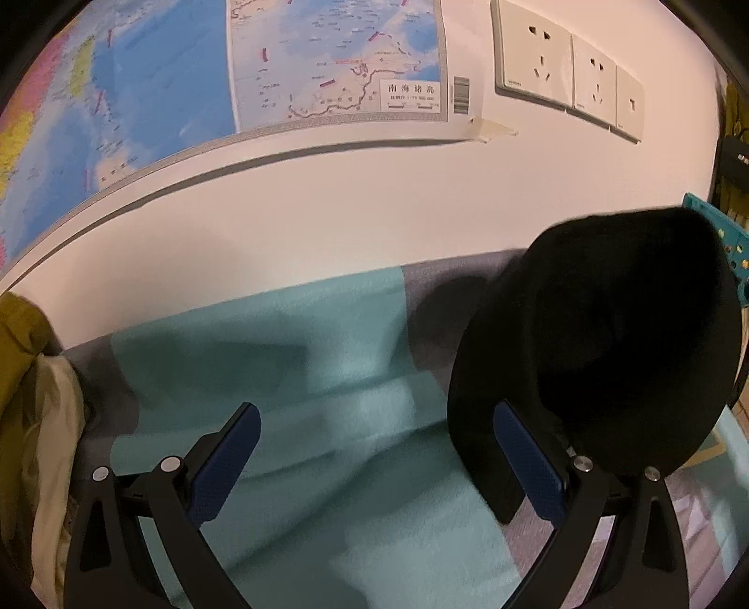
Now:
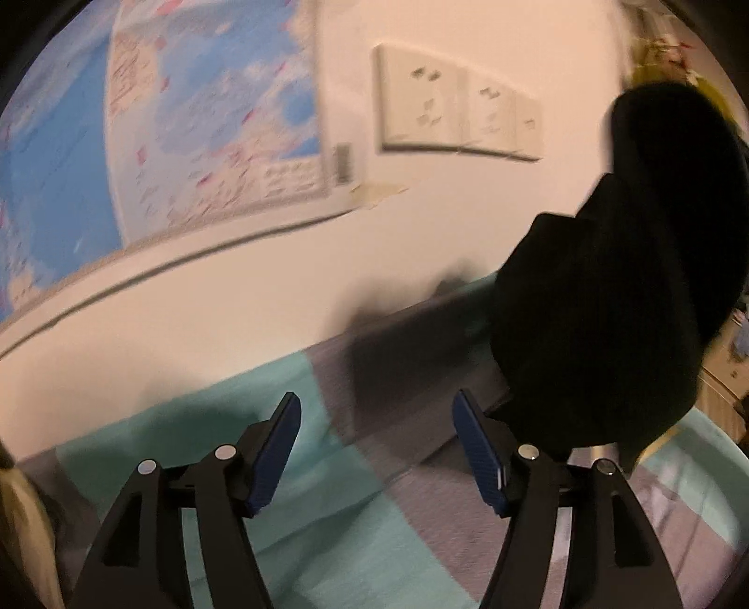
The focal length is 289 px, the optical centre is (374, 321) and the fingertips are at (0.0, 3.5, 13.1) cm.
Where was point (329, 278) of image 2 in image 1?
[437, 202]
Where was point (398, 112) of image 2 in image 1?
[511, 61]
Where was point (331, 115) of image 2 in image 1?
[450, 50]
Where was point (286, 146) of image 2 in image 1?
[408, 68]
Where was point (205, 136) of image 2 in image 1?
[329, 47]
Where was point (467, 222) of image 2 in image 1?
[569, 182]
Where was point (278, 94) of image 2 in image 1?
[402, 23]
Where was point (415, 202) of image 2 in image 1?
[525, 147]
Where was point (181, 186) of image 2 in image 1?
[302, 86]
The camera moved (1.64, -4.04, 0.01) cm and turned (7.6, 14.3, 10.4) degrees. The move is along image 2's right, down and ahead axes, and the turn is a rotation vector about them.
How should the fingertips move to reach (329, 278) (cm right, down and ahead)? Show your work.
Match in image 1: (437, 202)
Lens distortion: too large to triangulate
Estimated depth ~ 25.7 cm
Right of the camera = (x - centre x) * depth / focal length = (329 - 374) * 25.7 / 289 = -4.0 cm
Down from the camera = (y - centre y) * depth / focal length = (278 - 321) * 25.7 / 289 = -3.8 cm
From the fingertips = (right, down, depth) - fingertips = (-4.0, -3.8, 25.7) - (0.0, 3.5, 13.1) = (-4.0, -7.3, 12.6) cm
Between the fingers? no
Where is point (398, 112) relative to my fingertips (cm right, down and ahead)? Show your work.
Match in image 1: (511, 61)
Lens distortion: too large to triangulate
Estimated depth ~ 20.6 cm
Right of the camera ~ 2.0 cm
Down from the camera ~ -18.5 cm
From the fingertips = (right, down, depth) - fingertips = (2.0, -18.5, 20.6) - (0.0, 3.5, 13.1) = (2.0, -22.0, 7.5) cm
Between the fingers? no
